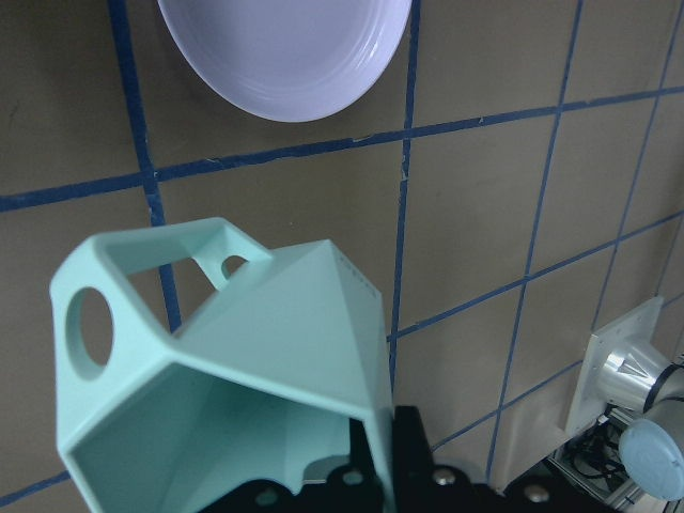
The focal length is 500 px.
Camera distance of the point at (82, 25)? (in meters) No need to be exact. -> 0.29m
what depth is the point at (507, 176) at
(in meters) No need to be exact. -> 0.59m
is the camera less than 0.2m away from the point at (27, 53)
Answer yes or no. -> no
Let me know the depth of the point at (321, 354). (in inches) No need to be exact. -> 5in
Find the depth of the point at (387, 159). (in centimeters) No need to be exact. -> 47cm
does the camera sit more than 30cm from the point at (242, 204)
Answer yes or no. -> yes
